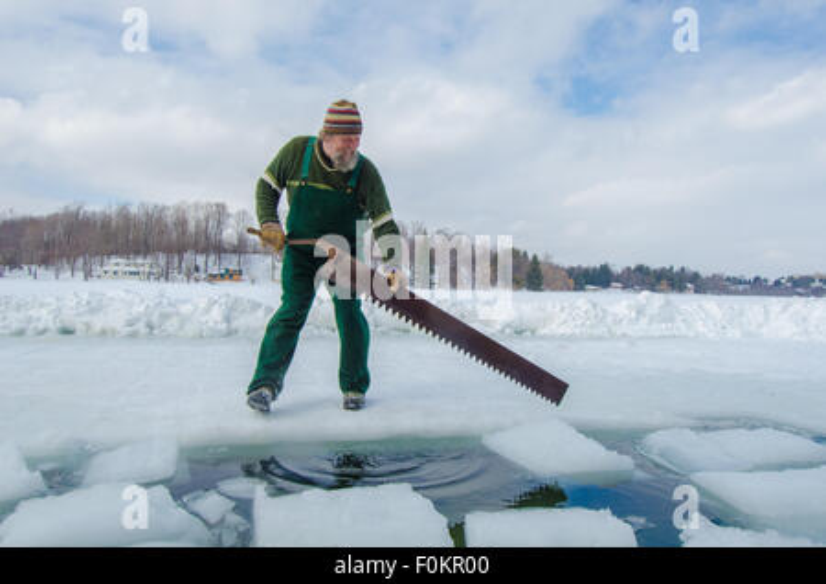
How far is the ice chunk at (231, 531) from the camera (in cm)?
164.9
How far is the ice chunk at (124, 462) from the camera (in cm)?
211.3
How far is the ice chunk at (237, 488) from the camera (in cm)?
199.0
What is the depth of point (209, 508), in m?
1.82
